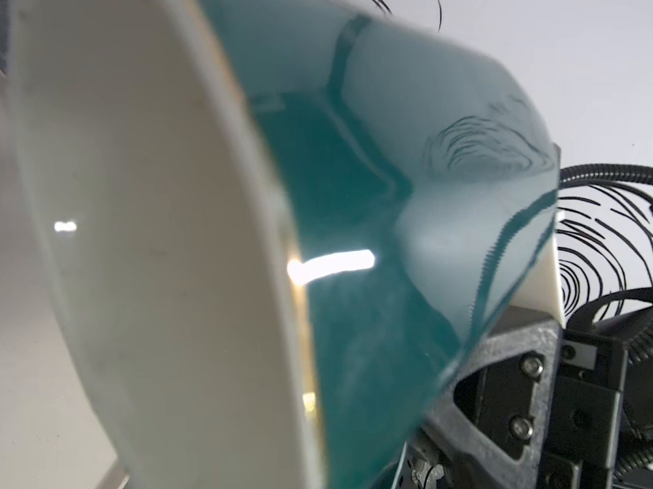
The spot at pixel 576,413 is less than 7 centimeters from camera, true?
no
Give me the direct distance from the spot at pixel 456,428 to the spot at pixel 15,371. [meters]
~0.250 meters
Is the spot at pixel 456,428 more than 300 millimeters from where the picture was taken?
no
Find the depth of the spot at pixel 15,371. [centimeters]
~23.4 centimeters
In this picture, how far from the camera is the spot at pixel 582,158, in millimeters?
~548 millimeters
